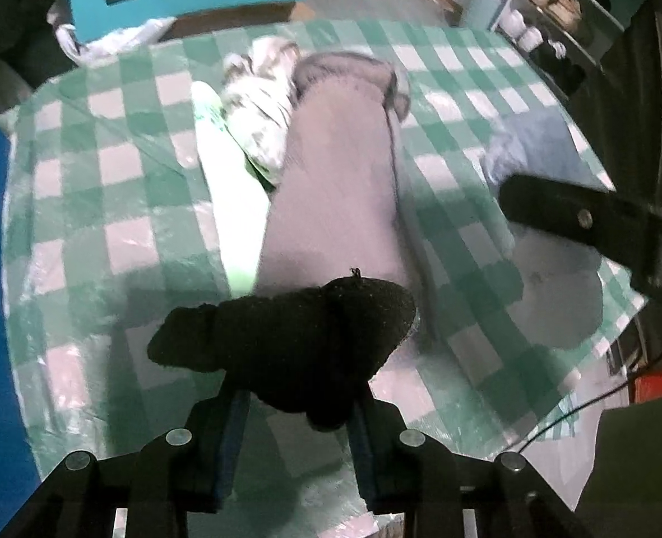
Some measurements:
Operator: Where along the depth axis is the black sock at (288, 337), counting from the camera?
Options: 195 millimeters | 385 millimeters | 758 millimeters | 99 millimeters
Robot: 99 millimeters
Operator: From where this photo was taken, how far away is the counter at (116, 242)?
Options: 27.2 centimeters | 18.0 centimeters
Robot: 18.0 centimeters
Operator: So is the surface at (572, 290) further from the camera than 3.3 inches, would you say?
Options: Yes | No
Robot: Yes
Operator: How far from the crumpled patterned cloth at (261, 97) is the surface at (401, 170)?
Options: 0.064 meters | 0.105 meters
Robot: 0.105 meters
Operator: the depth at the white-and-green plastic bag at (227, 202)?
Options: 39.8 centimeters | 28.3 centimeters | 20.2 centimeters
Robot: 20.2 centimeters
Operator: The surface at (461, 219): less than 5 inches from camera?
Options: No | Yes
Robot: No
